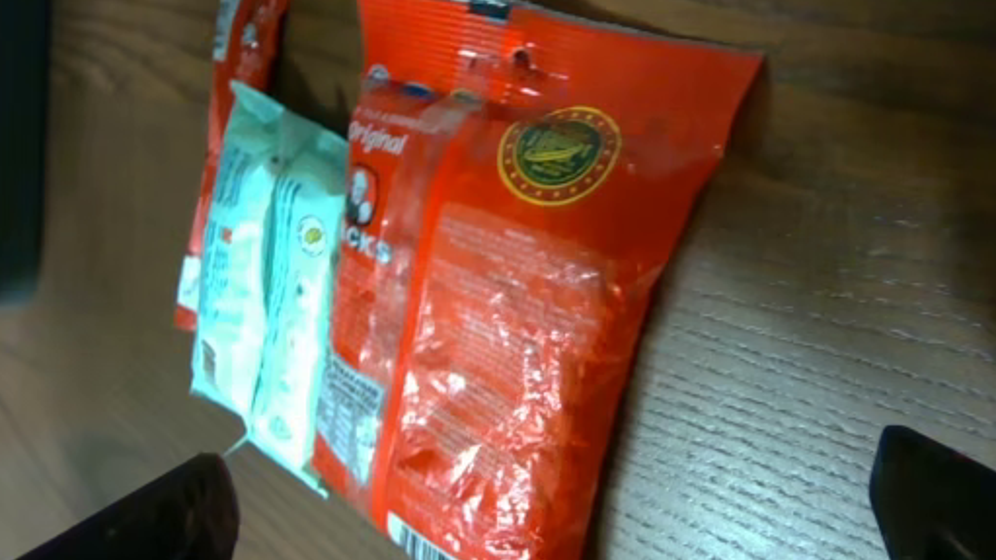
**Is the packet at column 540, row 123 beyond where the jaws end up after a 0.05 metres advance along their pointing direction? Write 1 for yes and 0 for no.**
1

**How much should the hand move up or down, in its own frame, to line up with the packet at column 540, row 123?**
0.039 metres up

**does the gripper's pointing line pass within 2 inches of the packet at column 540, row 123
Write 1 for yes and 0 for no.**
1

